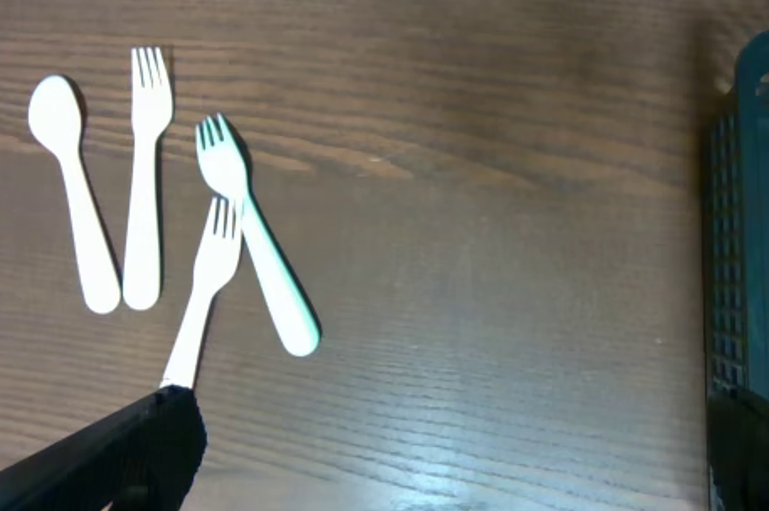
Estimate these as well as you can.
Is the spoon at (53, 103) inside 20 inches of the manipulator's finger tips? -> yes
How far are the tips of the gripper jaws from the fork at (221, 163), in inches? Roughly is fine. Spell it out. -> eleven inches
